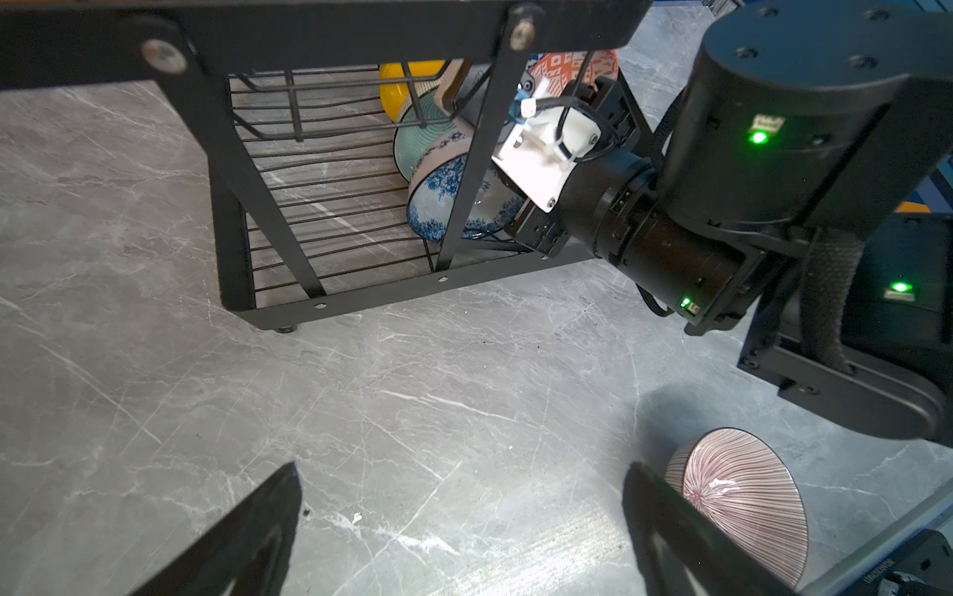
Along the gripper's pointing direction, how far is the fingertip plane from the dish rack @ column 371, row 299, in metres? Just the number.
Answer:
0.180
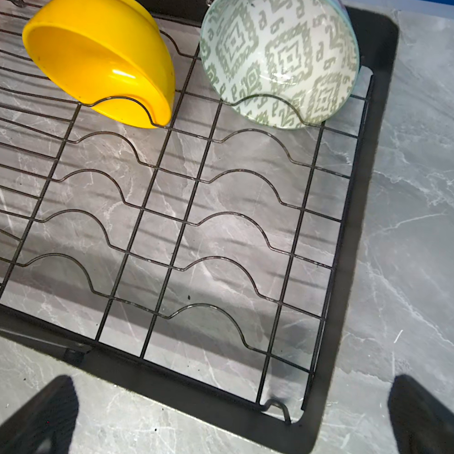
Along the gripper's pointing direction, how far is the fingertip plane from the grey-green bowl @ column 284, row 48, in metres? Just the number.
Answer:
0.236
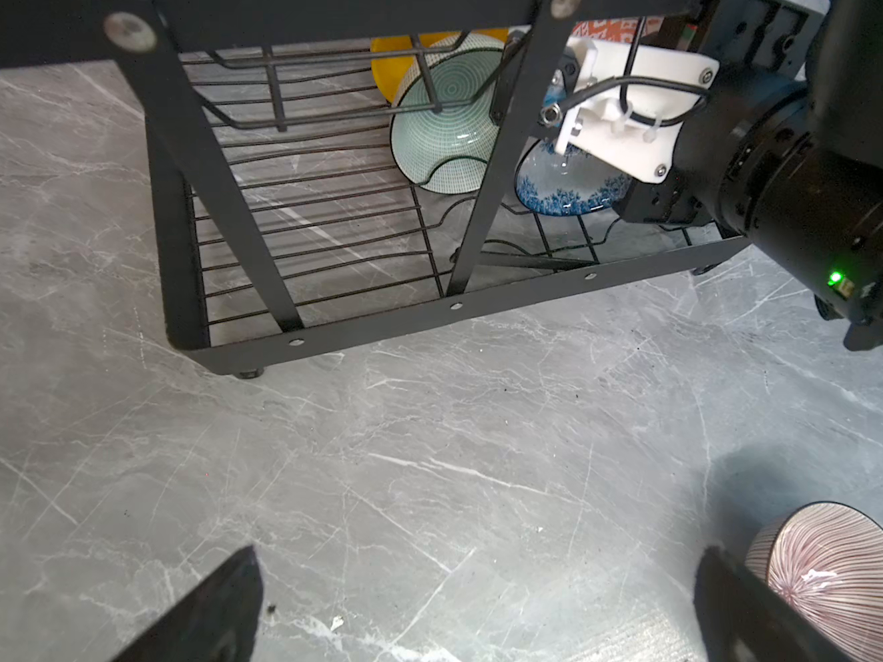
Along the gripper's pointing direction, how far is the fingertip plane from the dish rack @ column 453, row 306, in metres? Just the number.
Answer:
0.195
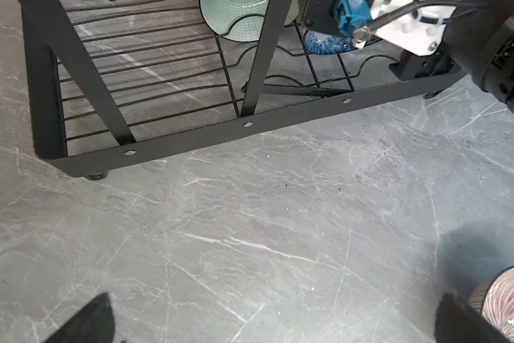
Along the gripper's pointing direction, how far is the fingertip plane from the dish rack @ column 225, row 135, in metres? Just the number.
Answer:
0.198
